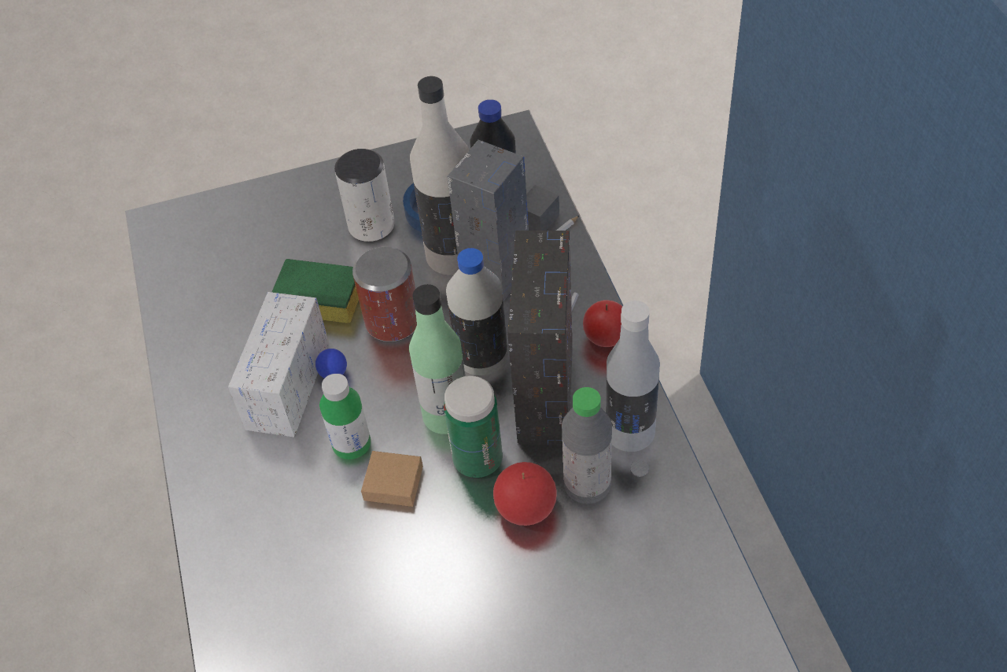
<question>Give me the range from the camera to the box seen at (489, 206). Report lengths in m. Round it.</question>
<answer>I'd say 1.5 metres.</answer>
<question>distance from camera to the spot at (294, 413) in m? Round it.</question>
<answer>1.5 metres or so.</answer>
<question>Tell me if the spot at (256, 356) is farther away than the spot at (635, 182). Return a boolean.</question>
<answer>false</answer>
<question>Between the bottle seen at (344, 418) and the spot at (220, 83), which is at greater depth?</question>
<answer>My answer is the spot at (220, 83).</answer>
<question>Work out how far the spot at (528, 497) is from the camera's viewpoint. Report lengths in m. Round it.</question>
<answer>I'd estimate 1.4 metres.</answer>
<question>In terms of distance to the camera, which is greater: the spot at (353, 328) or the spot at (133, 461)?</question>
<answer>I'd go with the spot at (133, 461).</answer>
